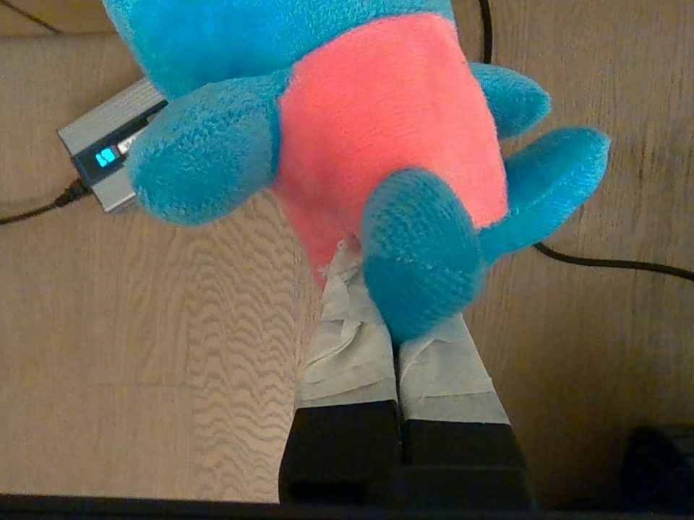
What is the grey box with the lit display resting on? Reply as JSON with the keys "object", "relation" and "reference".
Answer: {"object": "grey box with lit display", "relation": "on", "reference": "wood-grain surface"}
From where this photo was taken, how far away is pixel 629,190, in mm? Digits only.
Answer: 539
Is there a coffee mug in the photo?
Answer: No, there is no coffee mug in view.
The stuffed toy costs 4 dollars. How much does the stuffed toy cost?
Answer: 4 dollars
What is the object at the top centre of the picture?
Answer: A plush toy
